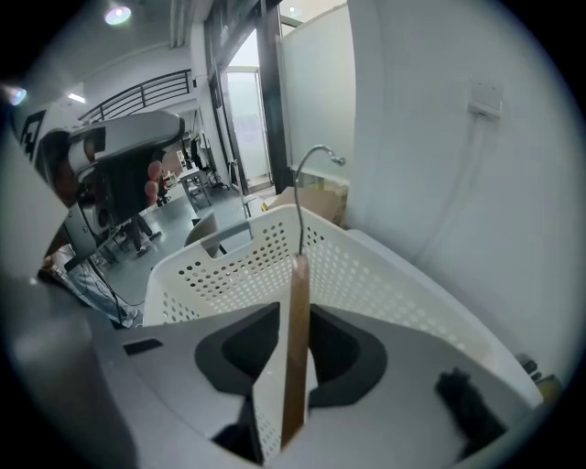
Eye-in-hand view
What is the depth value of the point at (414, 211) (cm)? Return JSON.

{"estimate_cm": 35.9}

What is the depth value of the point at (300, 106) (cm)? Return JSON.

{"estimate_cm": 85.8}

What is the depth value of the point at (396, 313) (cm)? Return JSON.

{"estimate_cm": 13.8}

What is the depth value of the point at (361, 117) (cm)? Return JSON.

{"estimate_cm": 33.4}

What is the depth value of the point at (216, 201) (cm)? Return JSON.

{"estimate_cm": 271.5}

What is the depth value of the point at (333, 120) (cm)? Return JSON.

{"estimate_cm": 72.9}

